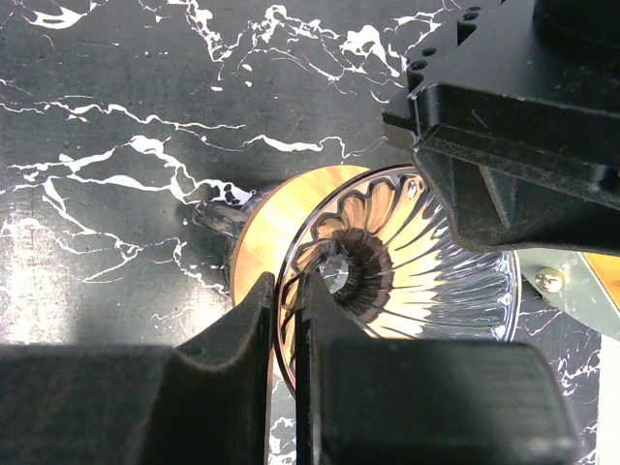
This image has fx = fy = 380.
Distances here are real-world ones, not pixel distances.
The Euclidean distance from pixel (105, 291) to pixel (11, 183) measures 0.085 m.
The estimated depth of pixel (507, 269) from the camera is 0.163 m.
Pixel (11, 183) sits 0.229 m from the camera.
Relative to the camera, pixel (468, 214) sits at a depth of 0.139 m.
